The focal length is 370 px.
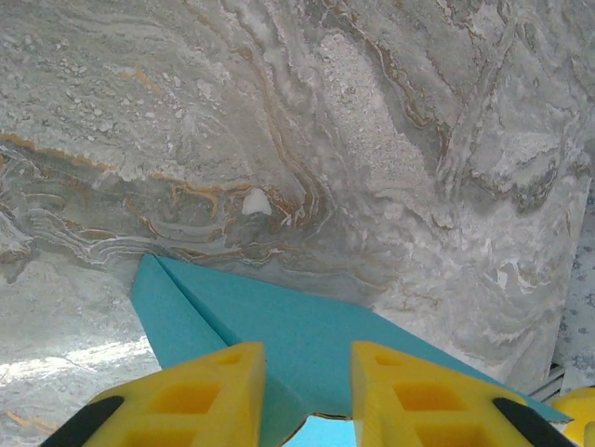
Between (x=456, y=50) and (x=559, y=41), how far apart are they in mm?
204

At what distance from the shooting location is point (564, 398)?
208mm

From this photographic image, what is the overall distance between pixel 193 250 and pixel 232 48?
12.2 cm

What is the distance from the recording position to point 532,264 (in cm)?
49.8

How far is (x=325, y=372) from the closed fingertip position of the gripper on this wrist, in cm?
3.7

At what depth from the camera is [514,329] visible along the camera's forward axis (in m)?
0.504

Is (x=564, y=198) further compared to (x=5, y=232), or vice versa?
(x=564, y=198)

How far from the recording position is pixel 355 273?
0.305 meters

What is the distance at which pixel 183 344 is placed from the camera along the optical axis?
0.459 ft

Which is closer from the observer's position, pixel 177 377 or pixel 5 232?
pixel 177 377

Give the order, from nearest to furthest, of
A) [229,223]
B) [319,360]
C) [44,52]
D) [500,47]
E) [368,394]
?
[368,394] < [319,360] < [44,52] < [229,223] < [500,47]

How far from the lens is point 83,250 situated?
0.188m

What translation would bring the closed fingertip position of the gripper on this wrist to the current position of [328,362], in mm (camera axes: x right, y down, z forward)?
(9, 17, 43)

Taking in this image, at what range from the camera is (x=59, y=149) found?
17.4cm

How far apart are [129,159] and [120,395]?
6.13 inches

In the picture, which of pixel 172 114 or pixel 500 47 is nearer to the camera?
pixel 172 114

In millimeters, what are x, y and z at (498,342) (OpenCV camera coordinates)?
(264, 158, 485)

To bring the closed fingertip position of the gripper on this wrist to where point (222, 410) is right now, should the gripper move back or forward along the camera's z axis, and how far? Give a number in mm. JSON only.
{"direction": "back", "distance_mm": 34}

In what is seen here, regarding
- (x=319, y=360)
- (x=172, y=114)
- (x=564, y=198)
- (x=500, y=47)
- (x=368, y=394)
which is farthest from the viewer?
(x=564, y=198)

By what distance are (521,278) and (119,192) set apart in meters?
0.497

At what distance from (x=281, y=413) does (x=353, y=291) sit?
0.222 m

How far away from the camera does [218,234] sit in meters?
0.229

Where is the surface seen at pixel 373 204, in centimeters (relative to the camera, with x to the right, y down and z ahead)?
(5.9, -1.6, 30.2)

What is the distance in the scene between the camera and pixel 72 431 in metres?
0.054

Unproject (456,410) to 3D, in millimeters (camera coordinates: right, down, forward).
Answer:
(26, 31, 60)

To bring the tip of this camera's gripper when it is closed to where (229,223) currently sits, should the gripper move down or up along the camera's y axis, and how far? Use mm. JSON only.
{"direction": "up", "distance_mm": 36}

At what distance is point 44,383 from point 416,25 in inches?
13.71
